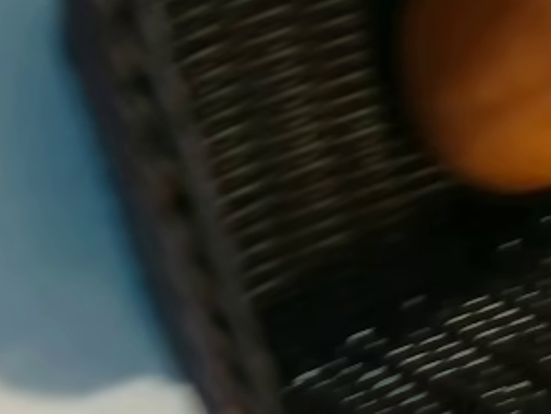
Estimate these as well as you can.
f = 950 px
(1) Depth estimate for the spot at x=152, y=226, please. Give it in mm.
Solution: 187 millimeters.
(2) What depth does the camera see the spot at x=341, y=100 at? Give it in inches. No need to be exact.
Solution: 11 inches.
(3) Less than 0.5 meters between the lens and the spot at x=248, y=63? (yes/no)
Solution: Yes.
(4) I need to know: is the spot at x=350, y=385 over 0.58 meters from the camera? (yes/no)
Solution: No.
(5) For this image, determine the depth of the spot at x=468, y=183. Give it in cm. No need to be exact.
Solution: 31 centimeters.
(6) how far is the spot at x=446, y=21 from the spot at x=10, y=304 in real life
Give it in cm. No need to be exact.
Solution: 14 centimeters.
